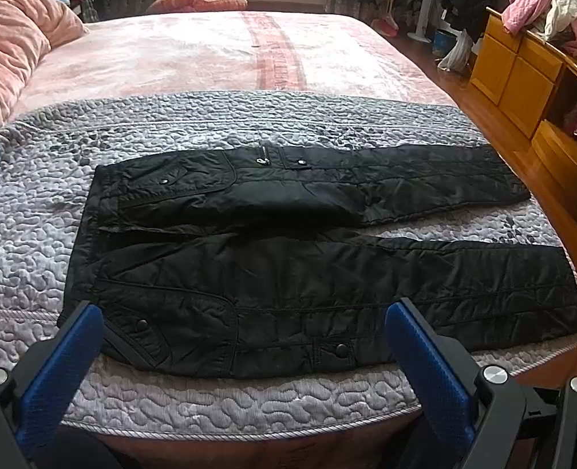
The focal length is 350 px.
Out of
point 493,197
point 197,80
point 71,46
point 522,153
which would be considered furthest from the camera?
point 522,153

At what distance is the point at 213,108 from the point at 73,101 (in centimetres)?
39.1

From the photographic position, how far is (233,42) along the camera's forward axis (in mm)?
1147

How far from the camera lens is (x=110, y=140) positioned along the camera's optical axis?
26.74 inches

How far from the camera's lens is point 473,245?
58.1cm

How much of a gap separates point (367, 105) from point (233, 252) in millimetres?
628

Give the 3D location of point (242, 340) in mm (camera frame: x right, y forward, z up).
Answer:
(-55, 434, -137)

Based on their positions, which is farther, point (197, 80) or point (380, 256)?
point (197, 80)

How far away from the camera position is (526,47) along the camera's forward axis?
1.63 metres

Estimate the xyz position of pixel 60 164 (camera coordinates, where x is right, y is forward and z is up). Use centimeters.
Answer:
(-47.5, 61.1, 14.0)

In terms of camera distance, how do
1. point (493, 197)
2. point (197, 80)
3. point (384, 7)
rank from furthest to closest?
point (384, 7) > point (197, 80) > point (493, 197)

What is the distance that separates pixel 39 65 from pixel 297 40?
3.334ft

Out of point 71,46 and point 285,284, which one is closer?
point 285,284

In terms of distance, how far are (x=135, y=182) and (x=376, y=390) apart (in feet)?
1.63

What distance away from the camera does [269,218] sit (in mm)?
531

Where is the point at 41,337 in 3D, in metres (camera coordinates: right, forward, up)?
(-0.350, 0.402, -0.161)

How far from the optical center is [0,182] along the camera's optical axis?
1.806ft

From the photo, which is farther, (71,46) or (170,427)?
(71,46)

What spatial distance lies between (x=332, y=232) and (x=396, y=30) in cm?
340.3

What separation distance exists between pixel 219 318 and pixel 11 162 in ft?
2.00

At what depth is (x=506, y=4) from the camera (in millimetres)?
1822

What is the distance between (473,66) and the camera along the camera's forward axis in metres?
2.41

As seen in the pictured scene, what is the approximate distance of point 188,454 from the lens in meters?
0.38
